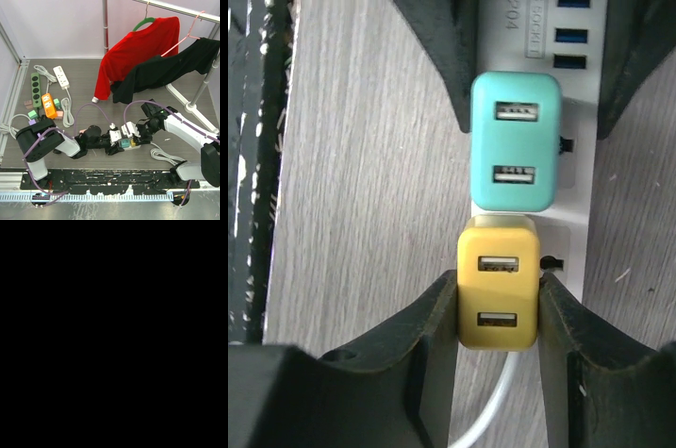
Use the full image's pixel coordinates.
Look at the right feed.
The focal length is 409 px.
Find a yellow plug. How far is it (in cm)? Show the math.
Location: (497, 265)
Opposite edges: (457, 282), (538, 282)
Size in the image = 538 − 457 = 81 px
Real size ≈ 2.5 cm
Distance from the camera = focal length × real size ÷ size in the image = 409 × 2.5 ÷ 81 = 12.6 cm
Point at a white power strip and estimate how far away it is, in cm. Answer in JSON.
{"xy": [576, 189], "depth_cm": 16.4}
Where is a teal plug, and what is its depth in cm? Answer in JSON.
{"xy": [516, 142], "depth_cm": 11.7}
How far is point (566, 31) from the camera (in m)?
0.151
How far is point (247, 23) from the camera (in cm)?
18.3
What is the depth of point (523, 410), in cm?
22.1
